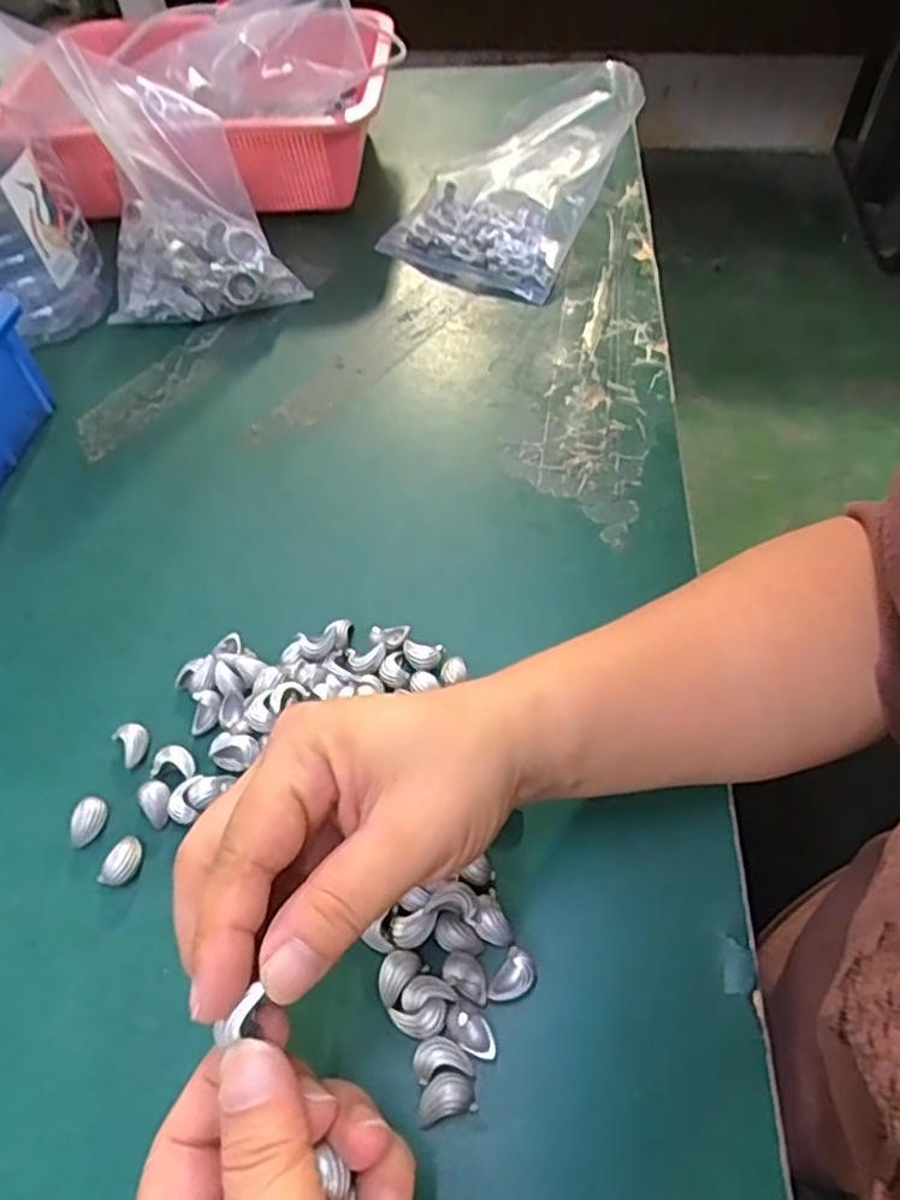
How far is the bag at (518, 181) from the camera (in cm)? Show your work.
Edges: (604, 61), (490, 293)
Real size ≈ 19.2 cm
Size in the image = √((604 - 490)² + (293 - 61)²) = 258 px
Focal length ≈ 750 px
Depth = focal length × real size / size in the image = 750 × 19.2 / 258 = 55.8 cm
